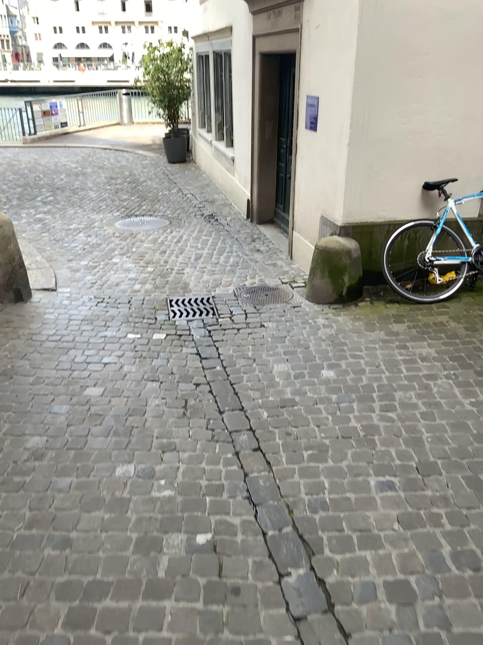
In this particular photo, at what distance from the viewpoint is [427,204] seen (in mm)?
4406

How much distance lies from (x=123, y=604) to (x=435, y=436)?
5.22 ft

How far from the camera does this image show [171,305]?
14.4 feet

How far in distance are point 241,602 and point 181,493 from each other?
1.93ft

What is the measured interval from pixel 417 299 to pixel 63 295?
290cm

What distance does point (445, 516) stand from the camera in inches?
80.8

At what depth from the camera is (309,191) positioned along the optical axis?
16.1 feet

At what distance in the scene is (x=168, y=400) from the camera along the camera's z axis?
117 inches

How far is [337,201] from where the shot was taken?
441 centimetres

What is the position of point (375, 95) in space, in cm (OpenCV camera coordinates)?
(100, -163, 399)

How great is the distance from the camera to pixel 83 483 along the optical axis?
2268mm

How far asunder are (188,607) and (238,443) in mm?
955

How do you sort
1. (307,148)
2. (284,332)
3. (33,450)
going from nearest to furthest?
(33,450) → (284,332) → (307,148)

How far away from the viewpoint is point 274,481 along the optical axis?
91.3 inches

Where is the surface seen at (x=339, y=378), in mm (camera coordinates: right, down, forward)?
(582, 366, 3148)

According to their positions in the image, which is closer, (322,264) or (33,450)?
(33,450)

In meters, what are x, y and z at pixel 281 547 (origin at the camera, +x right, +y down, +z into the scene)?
(0.15, 0.85, 1.96)

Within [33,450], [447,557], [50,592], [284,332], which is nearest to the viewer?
[50,592]

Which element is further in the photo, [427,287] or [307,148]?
[307,148]

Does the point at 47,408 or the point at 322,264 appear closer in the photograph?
the point at 47,408

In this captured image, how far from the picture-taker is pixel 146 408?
2.88 metres

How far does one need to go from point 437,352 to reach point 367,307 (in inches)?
34.7

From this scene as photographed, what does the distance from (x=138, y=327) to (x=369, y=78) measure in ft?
8.19
